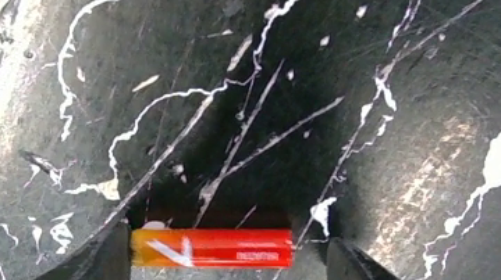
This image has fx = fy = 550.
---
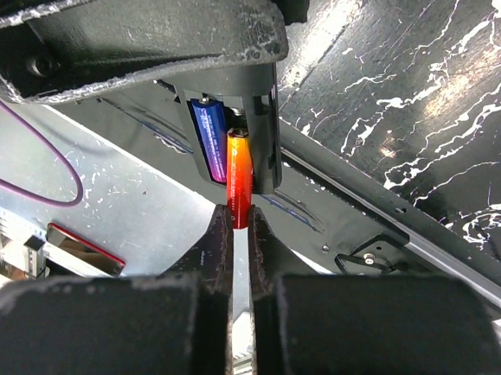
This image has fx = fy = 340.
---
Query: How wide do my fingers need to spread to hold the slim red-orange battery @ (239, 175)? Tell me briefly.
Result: About 1.0 cm.
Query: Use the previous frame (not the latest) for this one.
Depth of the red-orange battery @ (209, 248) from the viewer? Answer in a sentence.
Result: That's 14.5 cm.
